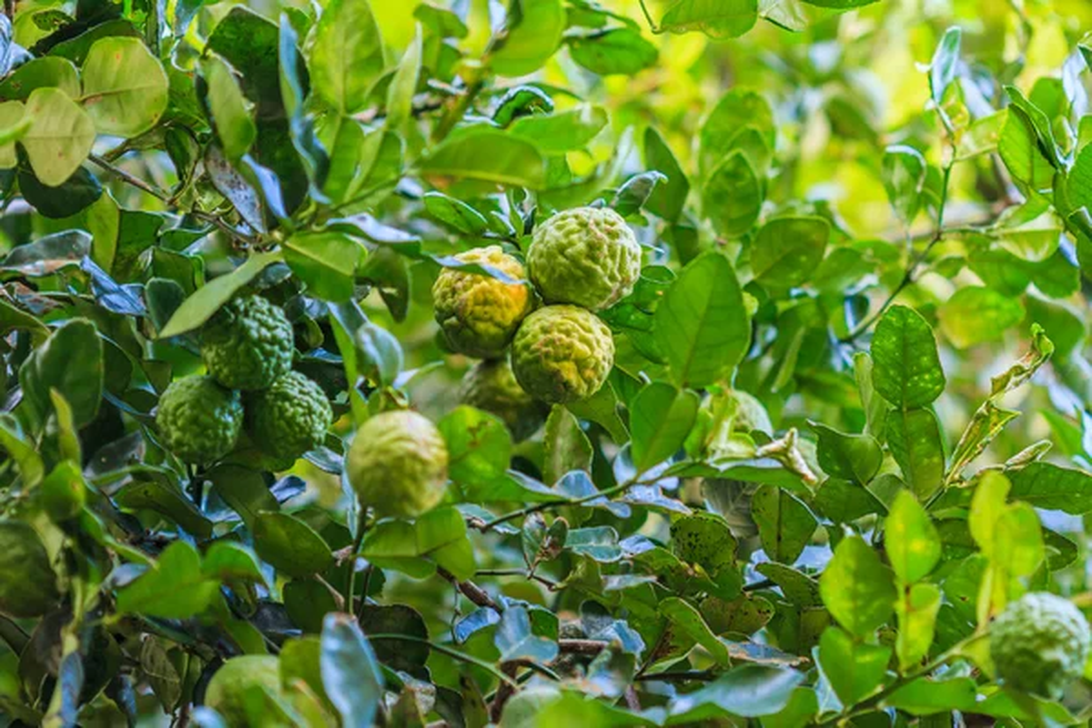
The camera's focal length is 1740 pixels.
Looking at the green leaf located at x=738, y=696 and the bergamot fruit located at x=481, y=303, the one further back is the bergamot fruit.
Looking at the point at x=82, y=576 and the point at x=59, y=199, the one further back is the point at x=59, y=199.
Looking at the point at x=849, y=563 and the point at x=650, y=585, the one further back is the point at x=650, y=585.
